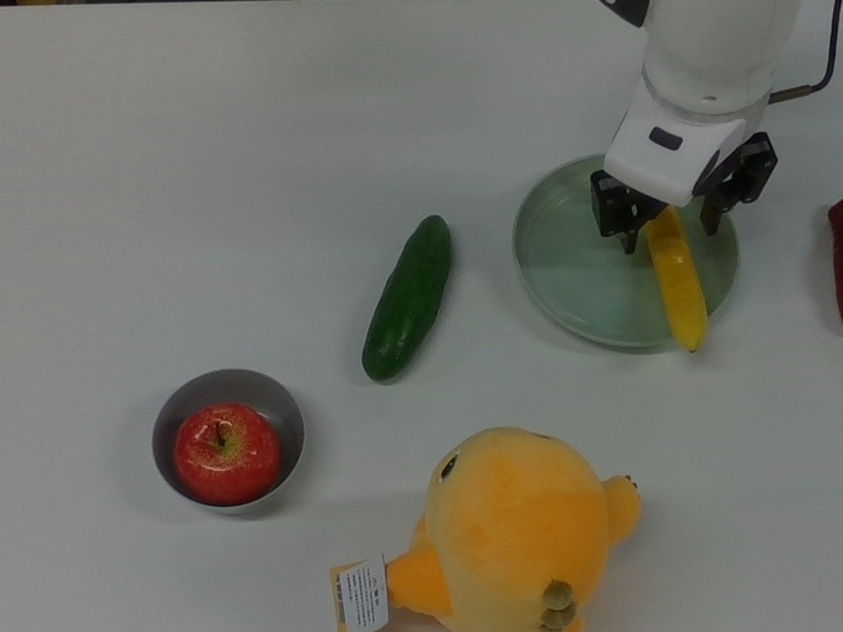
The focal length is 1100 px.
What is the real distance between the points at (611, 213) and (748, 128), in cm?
14.3
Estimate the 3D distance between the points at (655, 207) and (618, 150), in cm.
13.5
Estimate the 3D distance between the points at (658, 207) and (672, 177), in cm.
13.7
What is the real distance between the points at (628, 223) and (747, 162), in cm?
10.2
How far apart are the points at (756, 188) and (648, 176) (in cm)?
19.0
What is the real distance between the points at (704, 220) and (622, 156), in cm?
22.3
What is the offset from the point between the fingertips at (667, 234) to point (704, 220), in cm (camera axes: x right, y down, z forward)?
3.0, -1.0, -0.6
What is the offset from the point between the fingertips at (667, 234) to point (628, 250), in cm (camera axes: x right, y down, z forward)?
-3.6, 1.5, -1.1
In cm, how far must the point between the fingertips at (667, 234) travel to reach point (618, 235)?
5.1
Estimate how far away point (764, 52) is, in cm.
66.7
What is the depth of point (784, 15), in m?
0.645
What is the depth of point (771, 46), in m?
0.663
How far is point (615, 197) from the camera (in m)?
0.838
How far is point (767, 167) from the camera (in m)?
0.849
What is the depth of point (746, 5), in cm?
62.5
